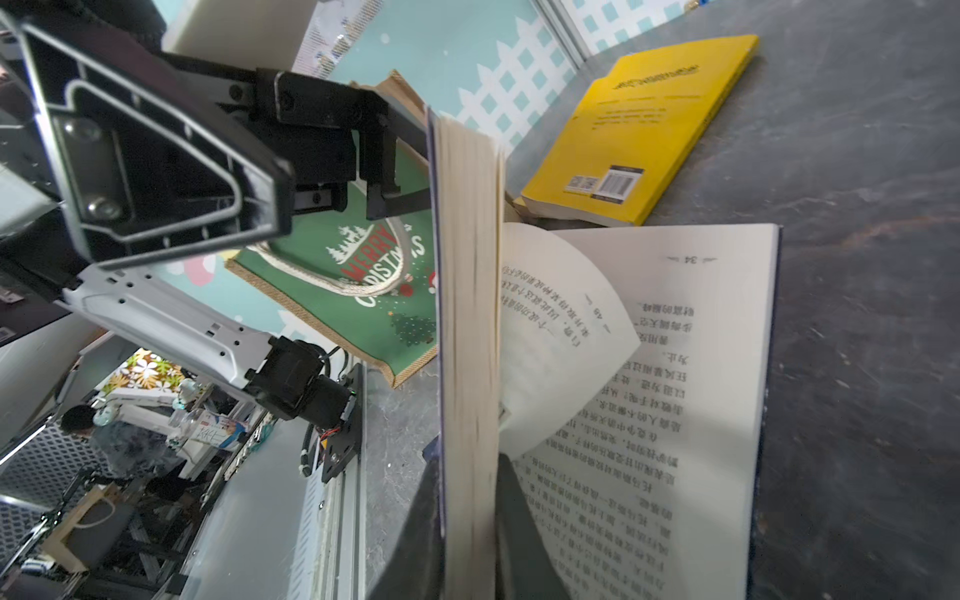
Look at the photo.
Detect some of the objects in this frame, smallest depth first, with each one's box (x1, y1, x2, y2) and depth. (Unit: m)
yellow book: [522, 35, 758, 226]; 0.337 m
green christmas gift bag: [226, 151, 436, 388]; 0.421 m

